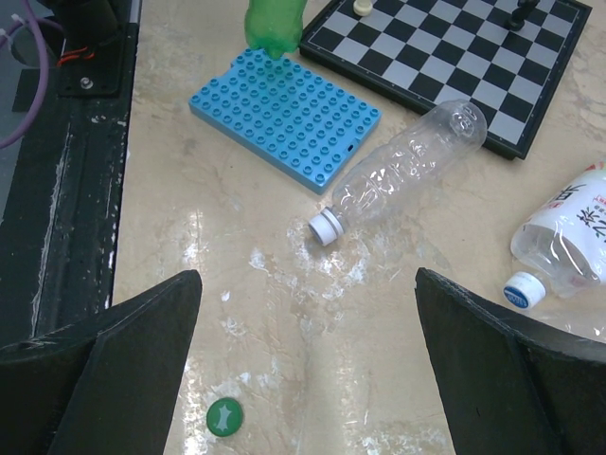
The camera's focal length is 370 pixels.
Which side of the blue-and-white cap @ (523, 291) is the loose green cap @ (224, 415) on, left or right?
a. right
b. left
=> b
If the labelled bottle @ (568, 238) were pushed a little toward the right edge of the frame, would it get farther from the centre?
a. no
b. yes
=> b
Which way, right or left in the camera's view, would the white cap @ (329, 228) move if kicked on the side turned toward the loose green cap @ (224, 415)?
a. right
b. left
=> a
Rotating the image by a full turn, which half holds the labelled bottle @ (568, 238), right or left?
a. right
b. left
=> a
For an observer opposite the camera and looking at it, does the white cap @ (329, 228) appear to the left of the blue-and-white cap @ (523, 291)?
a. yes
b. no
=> b
